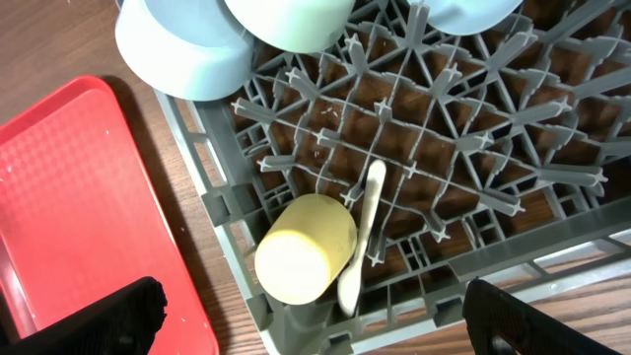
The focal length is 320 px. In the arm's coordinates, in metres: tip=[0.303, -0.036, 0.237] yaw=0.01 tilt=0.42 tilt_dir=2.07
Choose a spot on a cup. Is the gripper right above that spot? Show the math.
Cup: pixel (306, 249)
Spot straight below the gripper: (360, 199)
Gap right in the image ≈ -0.030 m
Gap up in the image ≈ -0.024 m
Image right, in the arm's axes = (cos(yaw), sin(yaw)) = (cos(0.01), sin(0.01)) = (1.000, 0.010)
Image up, in the arm's axes = (-sin(yaw), cos(yaw)) = (-0.010, 1.000)
Move = gap right · image right + gap up · image up = -0.030 · (1.000, 0.010) + (-0.024) · (-0.010, 1.000) = (-0.030, -0.024) m
New position = tip + move = (0.303, -0.036) + (-0.030, -0.024) = (0.273, -0.060) m
Length of the move = √((-0.030)² + (-0.024)²) = 0.038 m
Lined up (within 0.02 m)? 0.038 ≥ 0.02, so no
